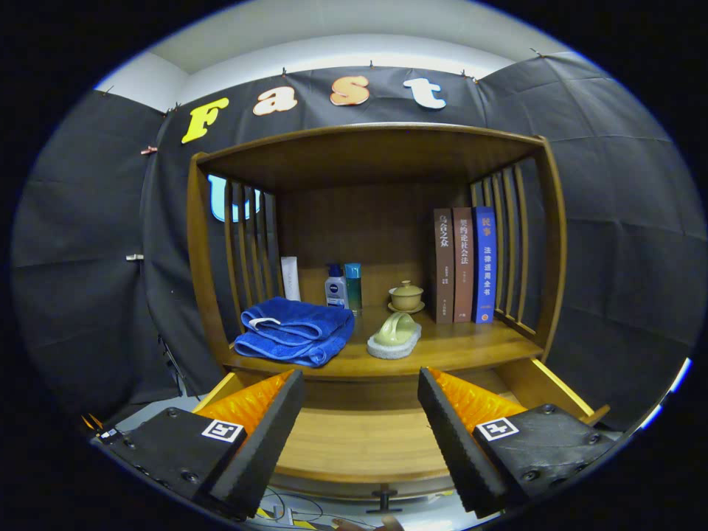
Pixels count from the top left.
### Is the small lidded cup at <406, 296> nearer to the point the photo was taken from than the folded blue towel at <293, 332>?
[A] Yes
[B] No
B

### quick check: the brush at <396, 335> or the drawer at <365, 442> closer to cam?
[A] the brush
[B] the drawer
B

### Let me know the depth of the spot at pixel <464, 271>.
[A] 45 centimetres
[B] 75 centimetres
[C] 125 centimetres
A

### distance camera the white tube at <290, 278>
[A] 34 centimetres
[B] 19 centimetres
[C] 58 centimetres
C

